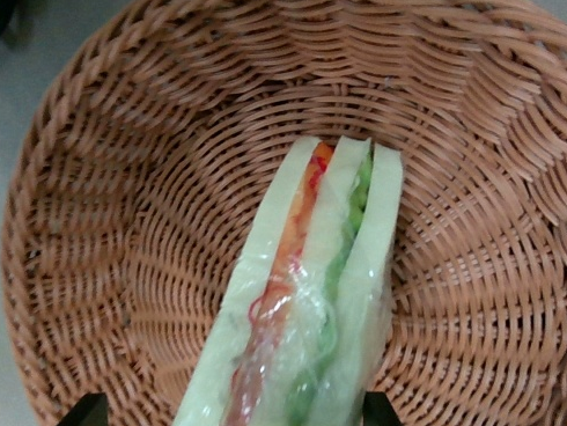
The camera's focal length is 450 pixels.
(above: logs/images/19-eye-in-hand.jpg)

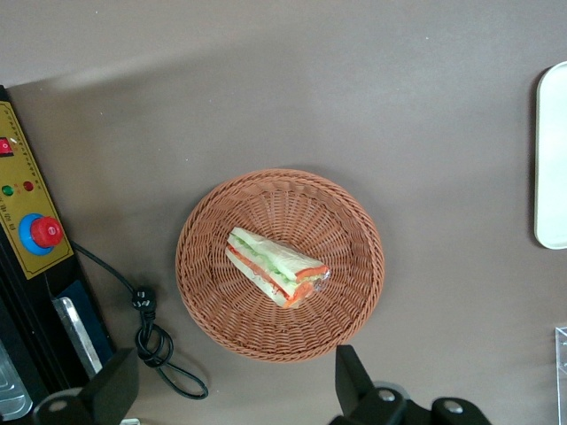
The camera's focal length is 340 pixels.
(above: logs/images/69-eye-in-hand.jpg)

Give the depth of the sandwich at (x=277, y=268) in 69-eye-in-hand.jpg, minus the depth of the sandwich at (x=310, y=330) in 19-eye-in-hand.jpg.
0.297 meters
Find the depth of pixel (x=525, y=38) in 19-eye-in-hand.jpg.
0.133 meters
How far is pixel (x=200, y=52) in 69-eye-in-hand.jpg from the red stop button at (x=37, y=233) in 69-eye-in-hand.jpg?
0.329 meters
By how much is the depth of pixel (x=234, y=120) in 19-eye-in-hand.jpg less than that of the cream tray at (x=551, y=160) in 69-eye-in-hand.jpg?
0.274 meters
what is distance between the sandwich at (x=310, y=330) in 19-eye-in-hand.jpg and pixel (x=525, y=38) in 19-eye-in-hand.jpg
0.111 meters
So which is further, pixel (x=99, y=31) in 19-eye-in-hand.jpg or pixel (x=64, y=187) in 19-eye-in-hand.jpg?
pixel (x=64, y=187) in 19-eye-in-hand.jpg
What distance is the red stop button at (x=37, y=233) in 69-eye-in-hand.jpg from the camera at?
0.455 meters
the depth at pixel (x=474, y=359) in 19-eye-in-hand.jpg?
0.195 meters
